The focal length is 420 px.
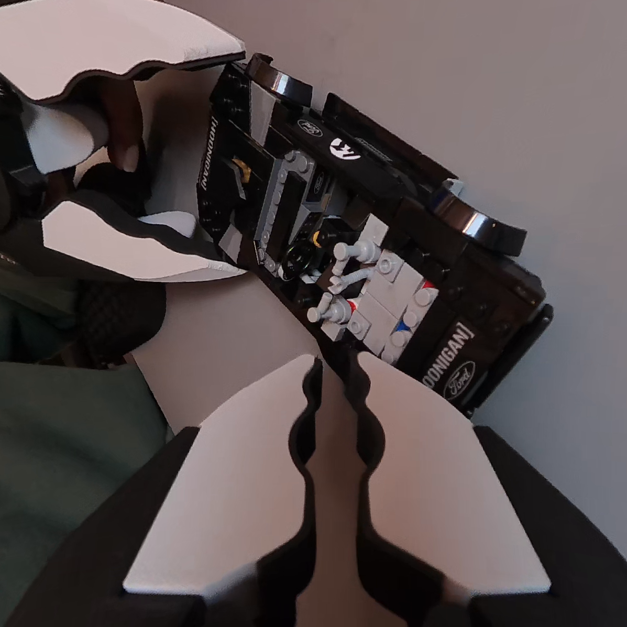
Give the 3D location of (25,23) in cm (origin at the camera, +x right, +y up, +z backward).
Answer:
(-9.7, 9.5, -17.0)

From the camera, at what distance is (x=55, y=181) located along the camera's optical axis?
240mm

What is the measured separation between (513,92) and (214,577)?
0.140 meters

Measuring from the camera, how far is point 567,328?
0.389 feet

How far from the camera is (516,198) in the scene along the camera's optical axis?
12.7 centimetres

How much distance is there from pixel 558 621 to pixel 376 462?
44 millimetres

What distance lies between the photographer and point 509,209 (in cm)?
12.9

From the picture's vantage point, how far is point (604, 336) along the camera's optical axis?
111 millimetres

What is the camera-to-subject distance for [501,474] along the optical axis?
0.252ft

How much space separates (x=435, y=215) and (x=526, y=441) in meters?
0.078

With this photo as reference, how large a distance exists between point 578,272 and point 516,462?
0.209 feet

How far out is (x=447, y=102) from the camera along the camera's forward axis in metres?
0.141

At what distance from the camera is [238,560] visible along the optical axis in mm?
62

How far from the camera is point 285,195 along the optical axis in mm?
162

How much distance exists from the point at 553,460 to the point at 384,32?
150 millimetres

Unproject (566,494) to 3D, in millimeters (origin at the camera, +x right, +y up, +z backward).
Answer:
(80, -57, -120)

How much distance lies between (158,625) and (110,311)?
32.9cm

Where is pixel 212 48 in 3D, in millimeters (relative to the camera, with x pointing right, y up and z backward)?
(-34, 89, -169)
